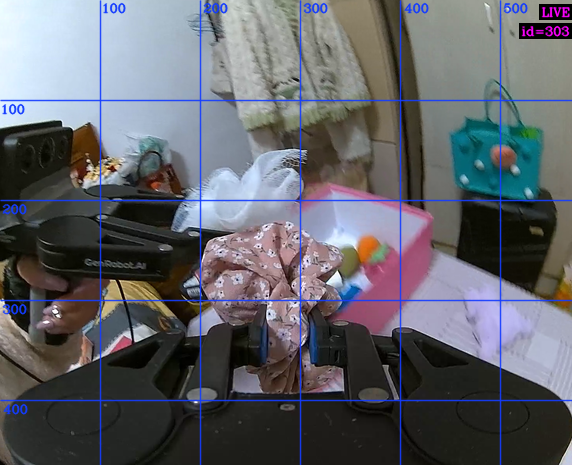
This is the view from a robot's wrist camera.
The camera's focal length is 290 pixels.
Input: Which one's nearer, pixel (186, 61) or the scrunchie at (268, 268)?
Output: the scrunchie at (268, 268)
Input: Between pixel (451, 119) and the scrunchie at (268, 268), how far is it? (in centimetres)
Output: about 105.9 centimeters
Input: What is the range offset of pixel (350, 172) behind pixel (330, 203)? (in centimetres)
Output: about 74.8 centimeters
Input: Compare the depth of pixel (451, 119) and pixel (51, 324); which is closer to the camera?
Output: pixel (51, 324)
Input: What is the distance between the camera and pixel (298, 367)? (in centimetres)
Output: about 12.2 centimeters
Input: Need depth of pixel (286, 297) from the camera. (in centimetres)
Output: about 13.1 centimeters
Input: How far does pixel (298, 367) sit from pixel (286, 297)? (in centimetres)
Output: about 3.3 centimeters
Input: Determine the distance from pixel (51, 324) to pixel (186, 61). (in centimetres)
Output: about 149.8 centimeters
